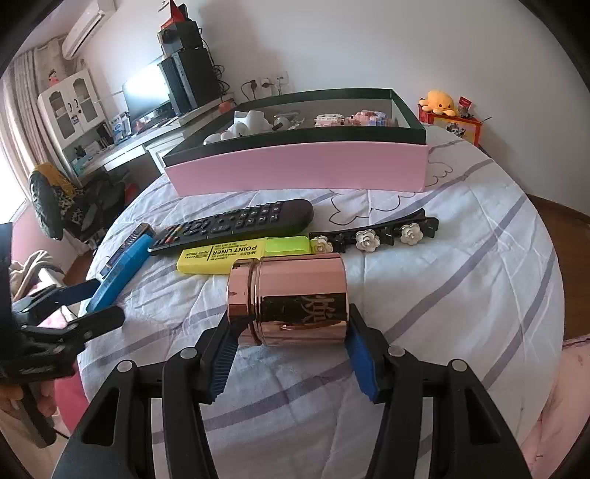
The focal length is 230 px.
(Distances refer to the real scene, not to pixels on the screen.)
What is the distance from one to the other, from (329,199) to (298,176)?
1.49 inches

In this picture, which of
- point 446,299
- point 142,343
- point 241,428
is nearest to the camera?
point 241,428

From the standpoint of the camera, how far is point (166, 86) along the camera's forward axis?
83.8 centimetres

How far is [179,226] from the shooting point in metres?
0.194

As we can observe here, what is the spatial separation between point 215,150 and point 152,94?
153.5 centimetres

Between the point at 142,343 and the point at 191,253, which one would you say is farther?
the point at 191,253

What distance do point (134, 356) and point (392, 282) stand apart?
0.578 ft

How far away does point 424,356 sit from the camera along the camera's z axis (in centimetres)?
8.8

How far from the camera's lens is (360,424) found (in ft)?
0.246

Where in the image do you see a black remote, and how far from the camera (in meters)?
(235, 224), 0.170 meters

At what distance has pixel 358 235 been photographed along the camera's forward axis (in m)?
0.139

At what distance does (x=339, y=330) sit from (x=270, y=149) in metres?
0.162

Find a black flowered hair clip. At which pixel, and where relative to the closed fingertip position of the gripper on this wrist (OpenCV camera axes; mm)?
(375, 233), offset (53, -48, 8)

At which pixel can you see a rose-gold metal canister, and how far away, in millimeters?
[291, 299], 92 millimeters

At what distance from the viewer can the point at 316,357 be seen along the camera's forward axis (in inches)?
4.09

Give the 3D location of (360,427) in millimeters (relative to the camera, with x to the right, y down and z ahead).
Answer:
(30, 76, 74)

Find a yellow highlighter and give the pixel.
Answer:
[240,252]

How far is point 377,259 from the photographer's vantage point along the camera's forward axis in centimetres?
13.6

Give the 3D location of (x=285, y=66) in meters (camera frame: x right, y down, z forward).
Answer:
(-0.024, -1.036, 0.953)

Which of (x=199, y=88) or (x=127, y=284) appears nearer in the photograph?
(x=127, y=284)

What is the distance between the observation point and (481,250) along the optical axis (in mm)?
118
